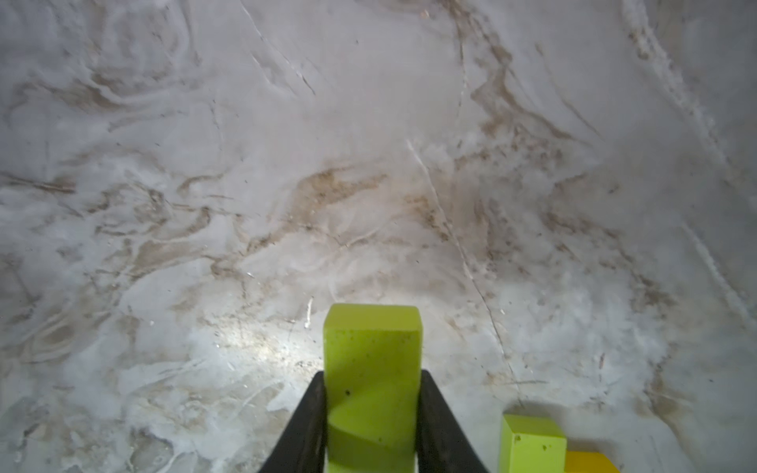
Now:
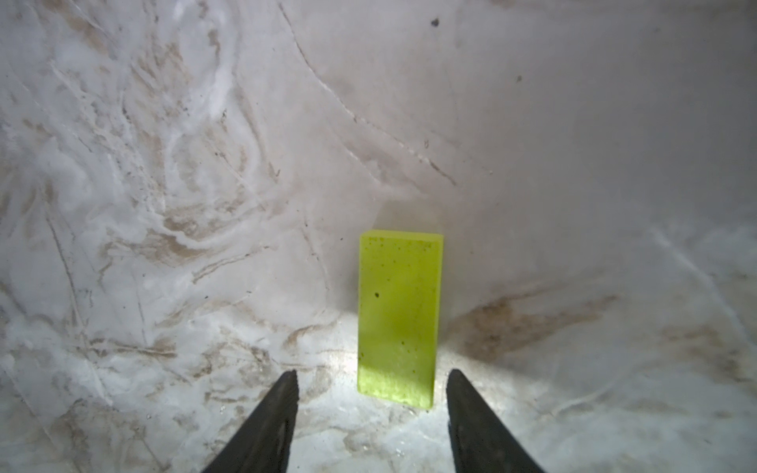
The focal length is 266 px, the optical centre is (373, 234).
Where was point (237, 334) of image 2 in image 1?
[140, 177]
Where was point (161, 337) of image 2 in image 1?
[63, 174]
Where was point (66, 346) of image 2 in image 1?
out of view
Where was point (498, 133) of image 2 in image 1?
[342, 70]
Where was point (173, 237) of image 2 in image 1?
[98, 89]
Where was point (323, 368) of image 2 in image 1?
[206, 209]
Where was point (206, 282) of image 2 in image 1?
[121, 132]
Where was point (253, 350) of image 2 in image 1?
[151, 192]
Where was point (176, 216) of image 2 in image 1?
[105, 74]
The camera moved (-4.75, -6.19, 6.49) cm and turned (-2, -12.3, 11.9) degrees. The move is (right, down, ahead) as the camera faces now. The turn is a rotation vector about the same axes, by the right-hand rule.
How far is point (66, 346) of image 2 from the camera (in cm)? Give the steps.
Same point in image 1: out of view, so can't triangulate
Depth ≈ 18.9 cm
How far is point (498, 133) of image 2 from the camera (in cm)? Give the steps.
Same point in image 1: (342, 70)
Lens distortion: small, but non-square pixels can throw off triangulation
Depth ≈ 9.3 cm
